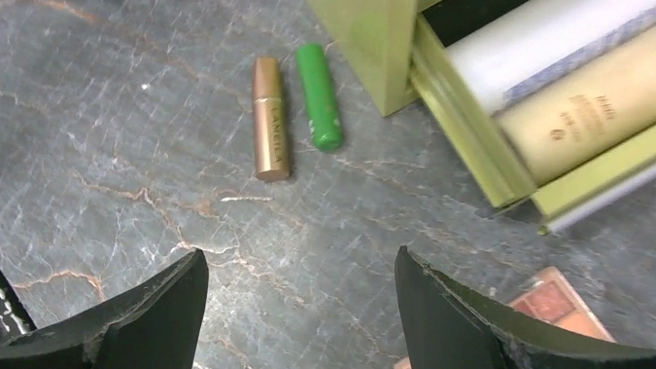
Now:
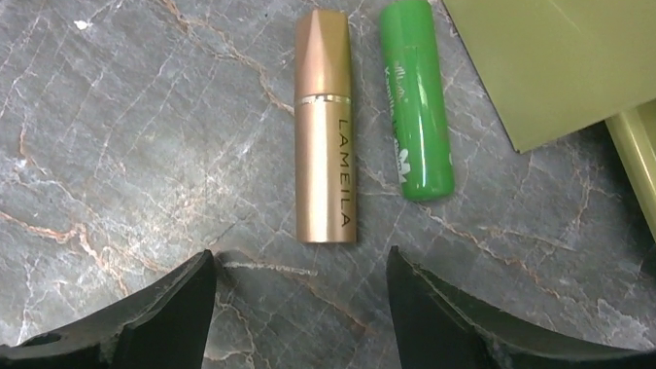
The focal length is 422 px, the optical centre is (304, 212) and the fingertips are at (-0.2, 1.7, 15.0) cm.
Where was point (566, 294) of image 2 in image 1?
[423, 194]
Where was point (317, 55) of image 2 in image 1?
[260, 79]
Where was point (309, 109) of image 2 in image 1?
[257, 106]
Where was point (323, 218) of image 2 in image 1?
[266, 159]
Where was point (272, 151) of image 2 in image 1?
[244, 135]
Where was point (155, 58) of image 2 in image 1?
[182, 97]
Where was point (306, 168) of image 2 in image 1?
[257, 136]
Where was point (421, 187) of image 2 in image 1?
[322, 139]
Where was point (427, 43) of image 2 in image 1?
[321, 64]
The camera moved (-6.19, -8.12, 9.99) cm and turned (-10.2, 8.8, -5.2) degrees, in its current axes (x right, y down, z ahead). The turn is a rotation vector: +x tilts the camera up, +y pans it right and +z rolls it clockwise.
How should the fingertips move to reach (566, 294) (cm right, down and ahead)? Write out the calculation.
Same point in image 1: (423, 194)
Lens distortion: small
Without the rotation = (423, 194) rotated by (10.2, -8.8, 5.2) degrees = (362, 127)
Shift in x = 362 - 566 = -204 px
Pixels from centre = 362 - 304 = 58 px
Depth = (focal length · move right - pixels from centre · move ahead) / shift = (422 · (-6.19) - 58 · 9.99) / (-204) = (-2612.18 - 579.42) / (-204) = -3191.6 / (-204) = 15.6 cm
Right of the camera = (x - centre x) · depth / focal length = (566 - 304) · 15.6 / 422 = 9.7 cm
Down from the camera = (y - centre y) · depth / focal length = (294 - 212) · 15.6 / 422 = 3.0 cm
Offset = (right, down, depth) - fingertips = (9.7, 3.0, 15.6) - (-0.2, 1.7, 15.0) = (9.9, 1.3, 0.6) cm
Between the fingers? no
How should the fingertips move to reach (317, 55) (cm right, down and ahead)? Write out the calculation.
Same point in image 1: (260, 79)
Lens distortion: small
Without the rotation = (260, 79) rotated by (10.2, -8.8, 5.2) degrees = (204, -22)
Shift in x = 204 - 317 = -113 px
Pixels from centre = 204 - 304 = -100 px
Depth = (focal length · move right - pixels from centre · move ahead) / shift = (422 · (-6.19) - (-100) · 9.99) / (-113) = (-2612.18 - (-999)) / (-113) = -1613.18 / (-113) = 14.3 cm
Right of the camera = (x - centre x) · depth / focal length = (317 - 304) · 14.3 / 422 = 0.4 cm
Down from the camera = (y - centre y) · depth / focal length = (55 - 212) · 14.3 / 422 = -5.3 cm
Offset = (right, down, depth) - fingertips = (0.4, -5.3, 14.3) - (-0.2, 1.7, 15.0) = (0.6, -7.0, -0.7) cm
Between the fingers? no
